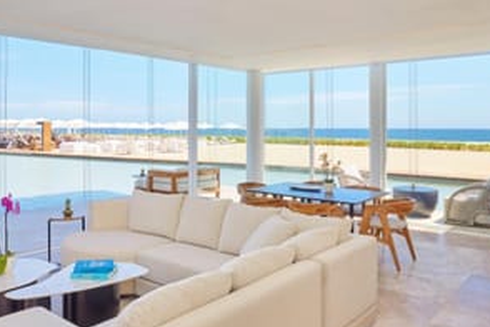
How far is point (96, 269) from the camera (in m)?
2.994
